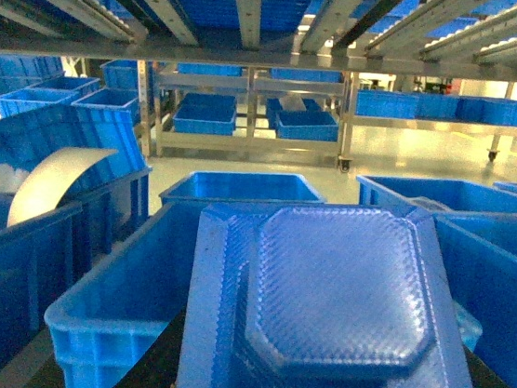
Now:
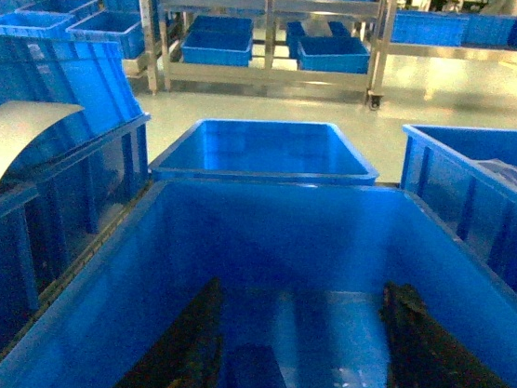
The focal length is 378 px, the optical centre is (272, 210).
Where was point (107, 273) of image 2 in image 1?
[144, 241]
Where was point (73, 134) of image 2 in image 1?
[101, 175]
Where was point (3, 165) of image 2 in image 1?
[65, 186]
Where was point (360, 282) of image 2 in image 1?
hidden
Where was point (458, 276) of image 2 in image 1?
hidden
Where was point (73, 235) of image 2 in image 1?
[96, 251]
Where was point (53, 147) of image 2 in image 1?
[88, 182]
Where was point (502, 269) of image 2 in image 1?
hidden
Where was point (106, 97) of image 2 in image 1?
[122, 151]
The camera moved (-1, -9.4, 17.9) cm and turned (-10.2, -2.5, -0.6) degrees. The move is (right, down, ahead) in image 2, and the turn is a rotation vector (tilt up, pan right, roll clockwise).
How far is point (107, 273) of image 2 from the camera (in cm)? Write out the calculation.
Match in image 1: (144, 241)
Lens distortion: small
Without the rotation = (144, 241) rotated by (10.2, 2.5, 0.6) degrees = (162, 172)
Disparity in y = 172 - 273 = -101 px
Pixels from centre = 172 - 210 = -38 px
Depth = (focal length * move down - pixels from centre * move ahead) / disparity = (378 * (-9.4) - (-38) * 17.9) / (-101) = (-3553.2 - (-680.2)) / (-101) = -2873 / (-101) = 28.4 cm
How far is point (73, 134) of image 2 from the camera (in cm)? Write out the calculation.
Match in image 1: (101, 175)
Lens distortion: small
Without the rotation = (101, 175) rotated by (10.2, 2.5, 0.6) degrees = (116, 105)
Disparity in x = 116 - 73 = 43 px
Pixels from centre = 116 - 272 = -156 px
Depth = (focal length * move right - pixels from centre * move ahead) / disparity = (378 * (-1) - (-156) * 17.9) / 43 = (-378 - (-2792.4)) / 43 = 2414.4 / 43 = 56.1 cm
